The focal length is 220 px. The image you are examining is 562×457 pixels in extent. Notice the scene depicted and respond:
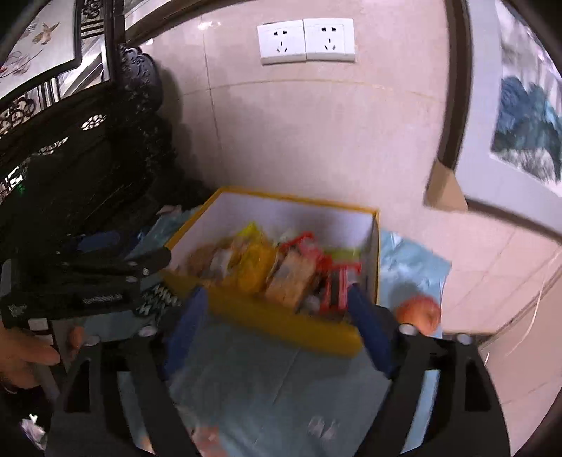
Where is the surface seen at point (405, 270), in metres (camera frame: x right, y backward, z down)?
(0.261, -0.383, 0.083)

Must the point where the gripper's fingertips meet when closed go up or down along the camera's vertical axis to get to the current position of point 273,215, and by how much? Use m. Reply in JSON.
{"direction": "up", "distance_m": 0.066}

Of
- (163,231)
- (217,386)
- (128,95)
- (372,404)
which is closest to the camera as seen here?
(372,404)

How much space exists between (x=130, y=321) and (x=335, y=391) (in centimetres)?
40.1

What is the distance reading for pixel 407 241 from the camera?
418mm

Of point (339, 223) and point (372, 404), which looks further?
point (339, 223)

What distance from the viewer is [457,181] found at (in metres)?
0.284

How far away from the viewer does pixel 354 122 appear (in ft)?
1.132

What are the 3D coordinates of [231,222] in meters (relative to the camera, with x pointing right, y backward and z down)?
(-0.112, -0.502, -0.018)

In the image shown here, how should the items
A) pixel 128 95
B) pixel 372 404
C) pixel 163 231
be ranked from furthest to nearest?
1. pixel 163 231
2. pixel 128 95
3. pixel 372 404

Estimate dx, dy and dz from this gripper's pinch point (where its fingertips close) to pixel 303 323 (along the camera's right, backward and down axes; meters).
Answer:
(0.027, -0.095, 0.068)

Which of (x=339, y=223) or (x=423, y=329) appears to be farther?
(x=339, y=223)

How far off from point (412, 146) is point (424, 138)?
3.2 centimetres

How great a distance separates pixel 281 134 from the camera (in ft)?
1.358

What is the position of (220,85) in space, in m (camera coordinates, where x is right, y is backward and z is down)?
(-0.123, -0.372, -0.305)

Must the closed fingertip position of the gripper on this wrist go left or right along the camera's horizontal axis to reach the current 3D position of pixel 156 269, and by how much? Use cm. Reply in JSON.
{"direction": "left", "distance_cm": 9.9}

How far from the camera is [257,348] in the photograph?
12.09 inches

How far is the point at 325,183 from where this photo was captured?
45.5 cm

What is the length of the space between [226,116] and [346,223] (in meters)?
0.341

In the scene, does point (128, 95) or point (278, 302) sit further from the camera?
point (128, 95)

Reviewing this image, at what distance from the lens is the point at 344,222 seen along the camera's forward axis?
392 millimetres

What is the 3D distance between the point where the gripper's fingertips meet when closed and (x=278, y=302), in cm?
15.9

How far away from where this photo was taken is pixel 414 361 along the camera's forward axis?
5.5cm

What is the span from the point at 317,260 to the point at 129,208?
0.479 m

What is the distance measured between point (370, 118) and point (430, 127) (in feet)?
0.391

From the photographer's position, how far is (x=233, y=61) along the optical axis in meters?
0.328

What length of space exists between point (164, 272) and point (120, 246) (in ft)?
0.819
